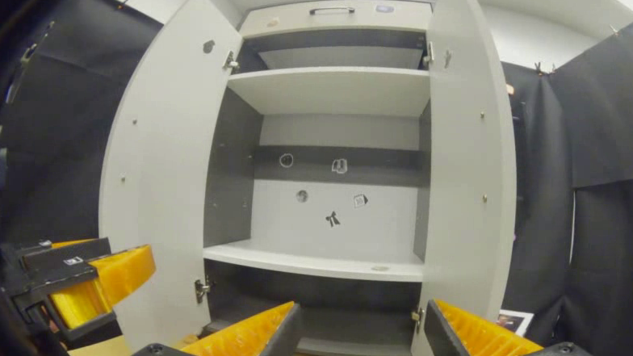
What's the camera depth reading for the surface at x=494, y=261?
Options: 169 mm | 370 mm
169 mm
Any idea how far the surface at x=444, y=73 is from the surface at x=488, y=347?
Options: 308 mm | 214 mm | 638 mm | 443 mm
443 mm
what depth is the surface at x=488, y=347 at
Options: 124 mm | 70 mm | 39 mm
70 mm
